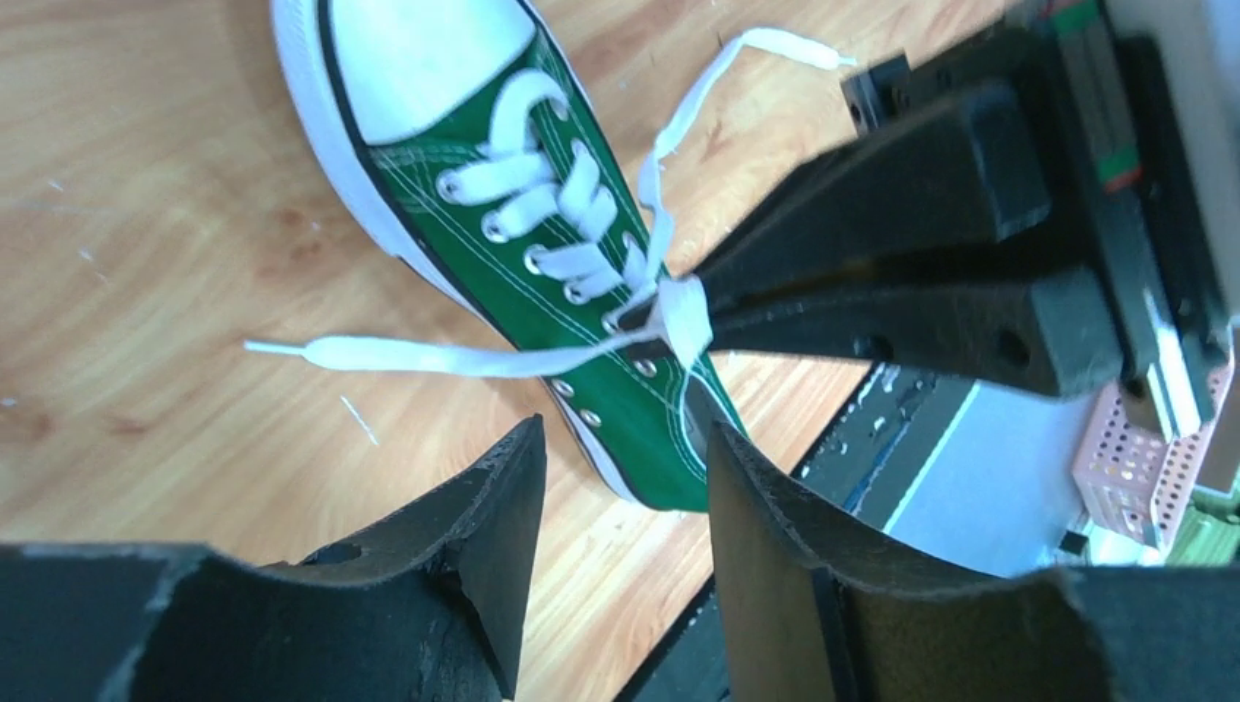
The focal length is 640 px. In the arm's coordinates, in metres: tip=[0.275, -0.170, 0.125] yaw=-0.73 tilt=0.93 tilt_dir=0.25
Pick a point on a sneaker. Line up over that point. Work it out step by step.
Sneaker: at (454, 132)
Where the gripper would land: (448, 362)
Gap right in the picture ~ -0.011 m
Gap up in the picture ~ 0.076 m
Picture right, in the arm's axes = (cos(yaw), sin(yaw)) = (cos(-0.73), sin(-0.73)) = (0.745, -0.667)
Picture up, in the arm's axes = (-sin(yaw), cos(yaw)) = (0.667, 0.745)
Move = gap right * picture right + gap up * picture up = -0.011 * (0.745, -0.667) + 0.076 * (0.667, 0.745) = (0.042, 0.064) m
New position = tip + move = (0.275, -0.170) + (0.042, 0.064) = (0.317, -0.106) m
Distance to move = sqrt(0.042**2 + 0.064**2) = 0.077 m
Lined up before the move (within 0.02 m)? 0.077 >= 0.02, so no
